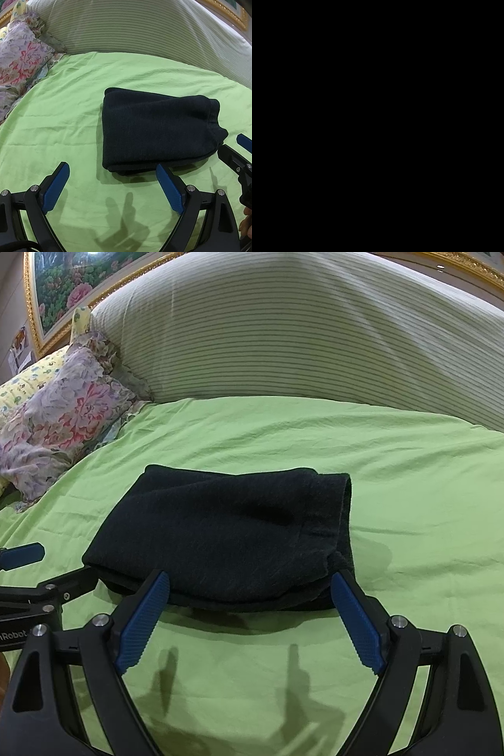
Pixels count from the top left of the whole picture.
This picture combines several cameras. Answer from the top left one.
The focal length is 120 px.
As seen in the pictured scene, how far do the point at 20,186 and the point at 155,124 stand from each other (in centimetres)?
27.3

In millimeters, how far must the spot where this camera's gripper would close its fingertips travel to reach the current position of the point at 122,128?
61

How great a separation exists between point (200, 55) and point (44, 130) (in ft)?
2.03

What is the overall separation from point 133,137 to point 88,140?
0.09m

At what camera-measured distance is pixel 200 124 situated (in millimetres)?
201

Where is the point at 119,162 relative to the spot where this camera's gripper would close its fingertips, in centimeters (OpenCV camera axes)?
(0.7, 1.0, 2.5)

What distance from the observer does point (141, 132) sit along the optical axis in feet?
0.57

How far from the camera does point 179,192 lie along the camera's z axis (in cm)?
6.9

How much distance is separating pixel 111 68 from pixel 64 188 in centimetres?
34.1

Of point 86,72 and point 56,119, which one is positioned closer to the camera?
point 56,119

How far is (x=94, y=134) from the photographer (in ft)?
0.74

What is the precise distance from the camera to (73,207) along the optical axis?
142 millimetres

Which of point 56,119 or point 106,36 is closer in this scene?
point 56,119

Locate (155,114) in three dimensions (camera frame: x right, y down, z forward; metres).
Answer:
(0.049, -0.019, 0.192)

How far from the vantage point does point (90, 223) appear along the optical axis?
0.428 feet

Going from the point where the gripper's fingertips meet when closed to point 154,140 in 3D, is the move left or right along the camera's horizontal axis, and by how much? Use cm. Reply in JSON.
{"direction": "right", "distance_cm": 5.6}

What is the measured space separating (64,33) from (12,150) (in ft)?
1.53

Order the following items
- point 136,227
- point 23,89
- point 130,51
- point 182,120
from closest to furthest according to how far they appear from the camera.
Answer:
point 136,227, point 182,120, point 23,89, point 130,51

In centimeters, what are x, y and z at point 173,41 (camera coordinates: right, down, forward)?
(19.5, -32.3, 34.8)

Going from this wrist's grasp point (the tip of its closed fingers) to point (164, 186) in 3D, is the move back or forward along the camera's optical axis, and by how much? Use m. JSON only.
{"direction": "back", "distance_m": 0.032}

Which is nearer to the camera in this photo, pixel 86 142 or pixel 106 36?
pixel 86 142

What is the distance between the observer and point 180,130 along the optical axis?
18.3cm

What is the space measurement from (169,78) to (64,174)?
373 millimetres

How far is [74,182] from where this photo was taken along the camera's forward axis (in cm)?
16.7

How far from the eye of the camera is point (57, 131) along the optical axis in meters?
0.22

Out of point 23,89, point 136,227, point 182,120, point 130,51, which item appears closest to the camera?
point 136,227

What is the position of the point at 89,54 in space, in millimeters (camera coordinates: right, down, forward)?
(-134, -279, 385)
